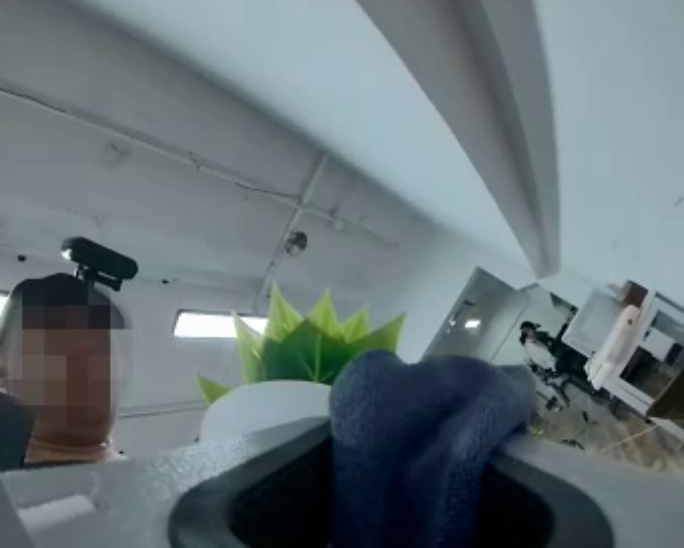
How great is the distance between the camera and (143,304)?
2.107 m

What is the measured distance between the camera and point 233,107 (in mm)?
1768

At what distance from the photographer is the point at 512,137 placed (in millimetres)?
738

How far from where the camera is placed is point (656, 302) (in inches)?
42.93

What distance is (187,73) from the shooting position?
1491 millimetres

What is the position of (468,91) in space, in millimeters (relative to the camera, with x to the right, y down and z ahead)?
(255, -391, 544)

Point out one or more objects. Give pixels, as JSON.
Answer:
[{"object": "dark cloth", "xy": [424, 450]}]

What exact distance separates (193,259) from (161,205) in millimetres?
483

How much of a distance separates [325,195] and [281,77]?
5.609 feet

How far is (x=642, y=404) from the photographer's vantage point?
100.3cm

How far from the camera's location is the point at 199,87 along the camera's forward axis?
1579 mm

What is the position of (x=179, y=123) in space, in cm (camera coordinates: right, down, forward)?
(-98.0, -86.6, 162.5)

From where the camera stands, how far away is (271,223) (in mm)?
2454

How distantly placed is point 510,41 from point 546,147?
0.385 meters

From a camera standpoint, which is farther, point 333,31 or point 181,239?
point 181,239

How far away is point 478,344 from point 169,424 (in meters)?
5.325

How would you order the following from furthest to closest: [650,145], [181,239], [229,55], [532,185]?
[181,239], [532,185], [229,55], [650,145]

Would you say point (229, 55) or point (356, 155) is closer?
point (229, 55)
